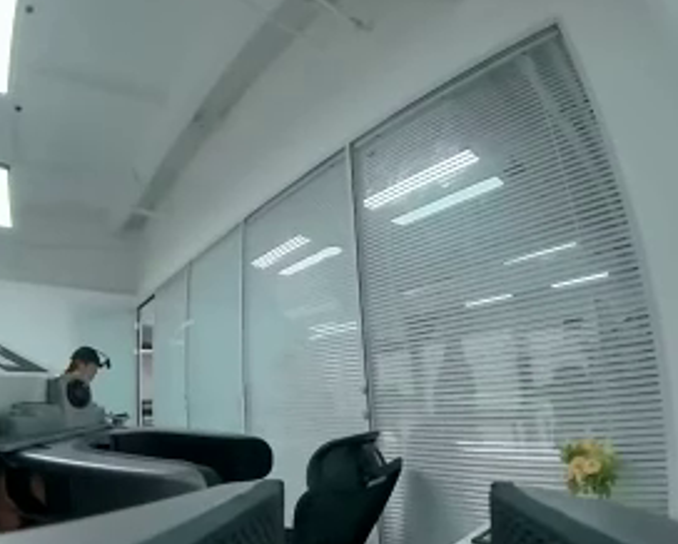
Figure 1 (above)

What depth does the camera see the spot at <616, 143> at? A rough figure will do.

1.0 meters

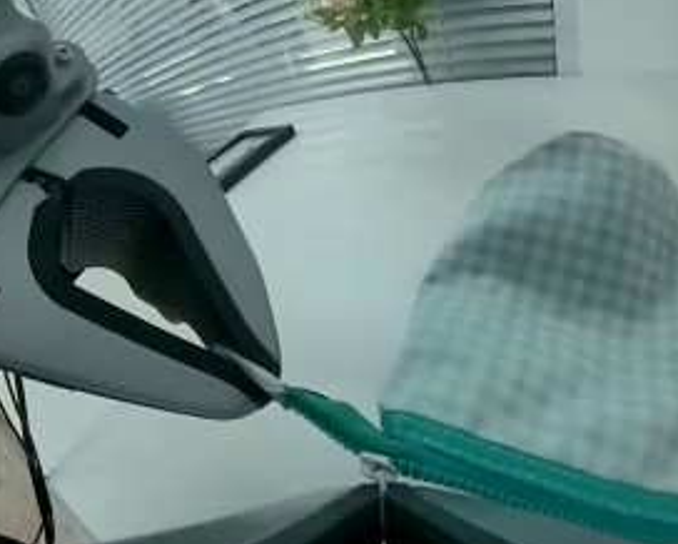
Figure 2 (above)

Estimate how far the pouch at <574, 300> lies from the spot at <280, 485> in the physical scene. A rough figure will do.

0.2 meters

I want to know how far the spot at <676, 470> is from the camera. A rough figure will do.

0.1 meters

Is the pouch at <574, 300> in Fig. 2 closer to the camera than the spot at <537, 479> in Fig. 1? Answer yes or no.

Yes

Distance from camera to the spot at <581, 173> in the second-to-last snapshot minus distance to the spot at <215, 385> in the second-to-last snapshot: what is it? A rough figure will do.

-1.8 meters

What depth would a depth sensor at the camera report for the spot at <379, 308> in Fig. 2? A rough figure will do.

0.2 meters

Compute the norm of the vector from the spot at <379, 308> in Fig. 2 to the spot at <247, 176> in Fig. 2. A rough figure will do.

0.3 meters

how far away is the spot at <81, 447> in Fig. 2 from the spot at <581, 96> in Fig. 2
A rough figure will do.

0.6 meters

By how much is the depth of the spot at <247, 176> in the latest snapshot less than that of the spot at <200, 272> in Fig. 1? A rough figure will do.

3.0 meters

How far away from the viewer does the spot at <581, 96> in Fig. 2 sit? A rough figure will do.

0.4 meters

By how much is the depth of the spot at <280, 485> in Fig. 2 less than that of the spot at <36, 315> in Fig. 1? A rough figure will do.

4.0 meters

